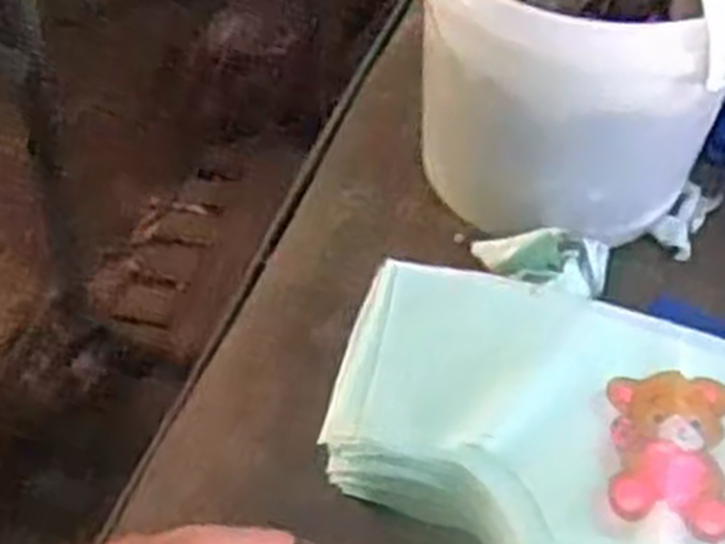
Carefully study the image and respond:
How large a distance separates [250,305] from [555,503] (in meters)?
0.24

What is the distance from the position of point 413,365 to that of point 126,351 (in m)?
1.57

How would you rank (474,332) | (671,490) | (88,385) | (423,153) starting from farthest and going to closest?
(88,385) → (423,153) → (474,332) → (671,490)

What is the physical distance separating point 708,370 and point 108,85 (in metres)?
1.68

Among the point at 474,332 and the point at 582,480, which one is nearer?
the point at 582,480

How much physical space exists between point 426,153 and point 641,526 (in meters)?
0.31

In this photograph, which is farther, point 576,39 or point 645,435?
point 576,39

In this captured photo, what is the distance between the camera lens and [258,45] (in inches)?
84.80

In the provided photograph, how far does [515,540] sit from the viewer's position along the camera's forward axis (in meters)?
0.48

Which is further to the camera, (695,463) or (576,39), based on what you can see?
(576,39)

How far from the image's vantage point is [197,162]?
2.16m

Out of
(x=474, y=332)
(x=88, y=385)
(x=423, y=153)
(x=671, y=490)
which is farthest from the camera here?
(x=88, y=385)

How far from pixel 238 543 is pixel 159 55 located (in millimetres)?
1737

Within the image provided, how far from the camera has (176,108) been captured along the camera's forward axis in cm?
213.6

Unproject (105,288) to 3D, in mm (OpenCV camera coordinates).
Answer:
(-483, 31, 2025)

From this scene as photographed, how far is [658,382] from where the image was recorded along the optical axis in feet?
1.75

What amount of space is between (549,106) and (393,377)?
18.5 cm

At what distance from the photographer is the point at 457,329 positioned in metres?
0.55

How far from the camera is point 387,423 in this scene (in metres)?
0.52

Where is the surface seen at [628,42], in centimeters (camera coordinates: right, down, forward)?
(14.0, -12.2, 58.0)

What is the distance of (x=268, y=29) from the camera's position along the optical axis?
2139 mm

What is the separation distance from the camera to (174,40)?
2106 millimetres

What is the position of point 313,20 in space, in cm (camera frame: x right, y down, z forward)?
(-9.9, -50.0, 213.9)
